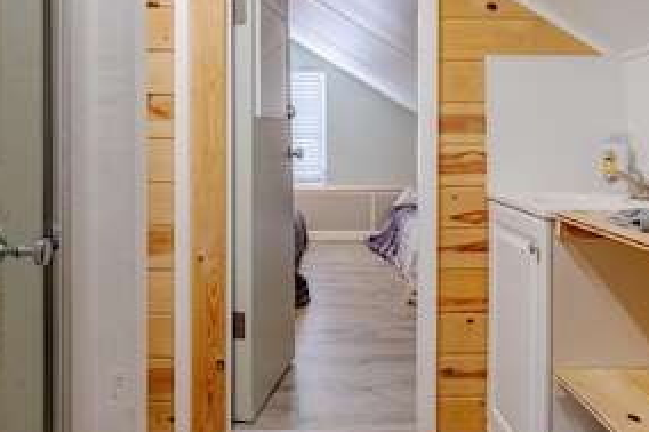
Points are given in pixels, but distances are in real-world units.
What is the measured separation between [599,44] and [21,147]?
1695 mm

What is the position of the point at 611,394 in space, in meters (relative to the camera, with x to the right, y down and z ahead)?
(0.62, 0.38, 1.37)

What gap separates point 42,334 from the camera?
1.21 m

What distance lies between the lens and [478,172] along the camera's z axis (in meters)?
1.99

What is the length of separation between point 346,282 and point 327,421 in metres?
2.26

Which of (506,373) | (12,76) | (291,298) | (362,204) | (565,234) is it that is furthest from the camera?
(362,204)

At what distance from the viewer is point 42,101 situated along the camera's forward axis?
1155mm

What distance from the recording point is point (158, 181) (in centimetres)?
194

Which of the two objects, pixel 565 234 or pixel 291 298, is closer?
pixel 565 234

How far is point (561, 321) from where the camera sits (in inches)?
58.3

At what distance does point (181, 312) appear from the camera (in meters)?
1.96

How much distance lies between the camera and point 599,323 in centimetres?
149

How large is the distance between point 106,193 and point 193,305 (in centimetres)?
82

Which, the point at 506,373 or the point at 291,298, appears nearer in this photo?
the point at 506,373

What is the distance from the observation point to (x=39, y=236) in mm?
1166

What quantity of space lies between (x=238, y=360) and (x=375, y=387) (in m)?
0.63

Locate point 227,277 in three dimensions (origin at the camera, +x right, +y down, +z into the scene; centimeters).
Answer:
(-29, 18, 197)

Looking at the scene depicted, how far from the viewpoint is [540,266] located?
1.51m

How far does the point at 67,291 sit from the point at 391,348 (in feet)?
6.58

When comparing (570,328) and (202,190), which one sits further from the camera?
(202,190)

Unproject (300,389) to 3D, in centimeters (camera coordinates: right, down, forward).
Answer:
(-8, 65, 248)

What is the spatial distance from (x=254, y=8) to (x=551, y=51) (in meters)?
0.99

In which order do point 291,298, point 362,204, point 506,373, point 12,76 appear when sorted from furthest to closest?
point 362,204 > point 291,298 > point 506,373 > point 12,76
